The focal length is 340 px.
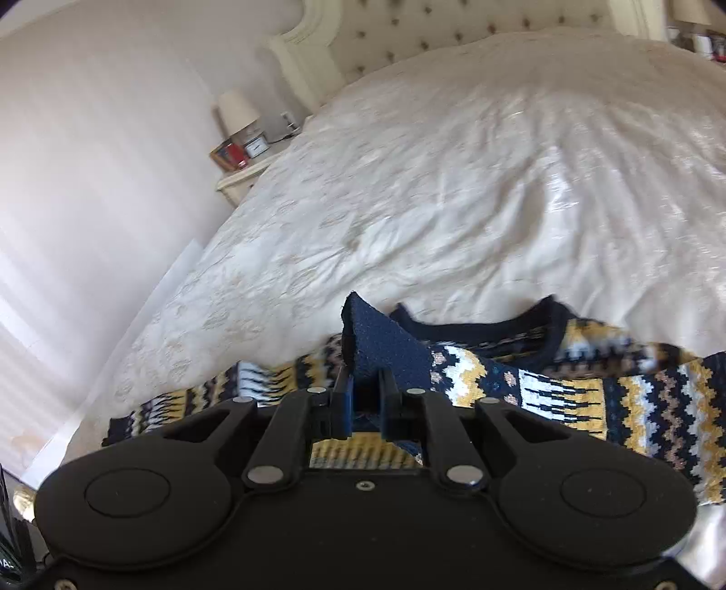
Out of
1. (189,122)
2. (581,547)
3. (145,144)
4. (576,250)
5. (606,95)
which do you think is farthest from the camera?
(189,122)

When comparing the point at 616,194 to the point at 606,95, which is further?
the point at 606,95

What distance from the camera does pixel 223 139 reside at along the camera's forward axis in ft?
5.56

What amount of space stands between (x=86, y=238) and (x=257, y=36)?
1282 millimetres

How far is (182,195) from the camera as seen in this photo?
1.47 m

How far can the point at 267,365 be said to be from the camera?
432 millimetres

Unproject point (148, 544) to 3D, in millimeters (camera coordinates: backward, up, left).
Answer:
(-33, -37, 33)

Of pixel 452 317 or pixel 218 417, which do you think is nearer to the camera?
pixel 218 417

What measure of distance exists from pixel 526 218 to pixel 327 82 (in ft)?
4.69

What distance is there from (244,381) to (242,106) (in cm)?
168.8

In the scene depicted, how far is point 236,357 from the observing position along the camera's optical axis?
0.47 metres

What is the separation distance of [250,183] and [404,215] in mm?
1330

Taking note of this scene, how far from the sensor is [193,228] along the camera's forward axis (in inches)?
60.30

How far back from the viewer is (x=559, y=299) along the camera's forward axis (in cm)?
31.1

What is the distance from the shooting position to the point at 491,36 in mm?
939

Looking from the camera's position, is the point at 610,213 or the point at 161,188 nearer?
the point at 610,213

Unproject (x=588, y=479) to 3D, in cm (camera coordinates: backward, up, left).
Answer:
(-4.7, -3.4, -4.2)

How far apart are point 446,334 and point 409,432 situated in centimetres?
25.9

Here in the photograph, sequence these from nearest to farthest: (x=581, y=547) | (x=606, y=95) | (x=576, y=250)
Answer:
(x=581, y=547) < (x=576, y=250) < (x=606, y=95)

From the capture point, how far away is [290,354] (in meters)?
0.43

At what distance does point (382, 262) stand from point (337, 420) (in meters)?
0.38

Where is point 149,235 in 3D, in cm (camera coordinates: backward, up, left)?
(-130.5, 29.4, 100.1)

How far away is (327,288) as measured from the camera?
48.6 centimetres
